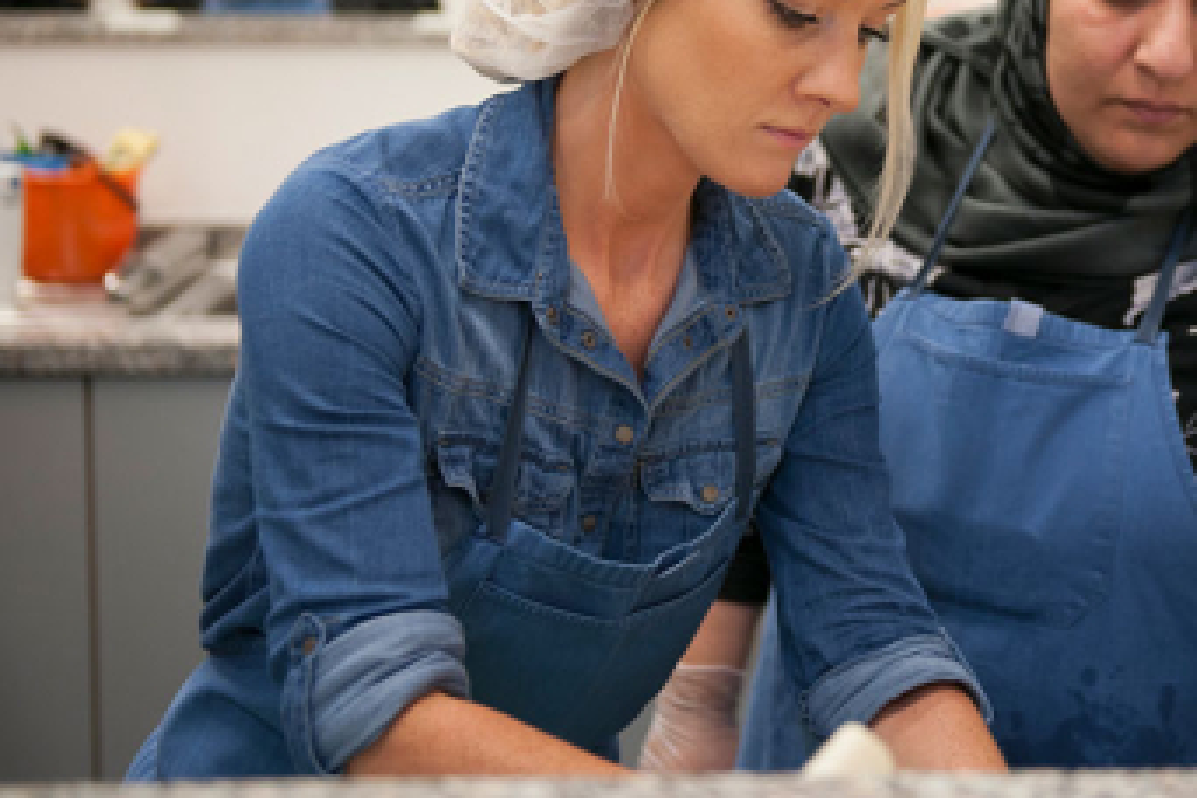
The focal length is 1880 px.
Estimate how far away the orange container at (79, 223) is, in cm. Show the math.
Endpoints: (82, 163), (81, 284)
Actual size ≈ 15.6 cm
Size in pixels = √((82 - 81)² + (284 - 163)²) = 121 px
Depth = focal length · actual size / size in pixels = 1880 · 15.6 / 121 = 242.4 cm
